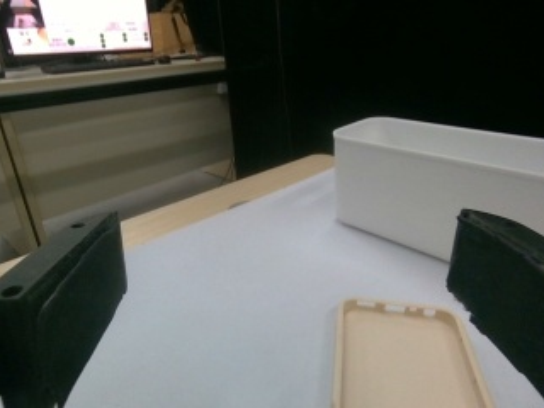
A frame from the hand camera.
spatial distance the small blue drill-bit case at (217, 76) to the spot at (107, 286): Not found.
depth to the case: 23.4 cm.
